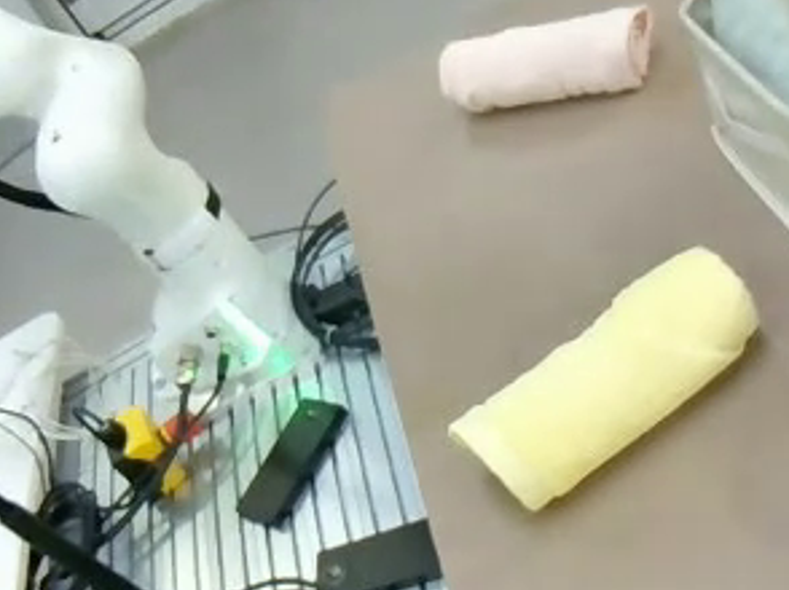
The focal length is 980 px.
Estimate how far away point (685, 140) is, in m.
0.87
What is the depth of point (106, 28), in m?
4.11
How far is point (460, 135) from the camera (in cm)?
102.3
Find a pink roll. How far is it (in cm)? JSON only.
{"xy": [597, 52], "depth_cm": 92.1}
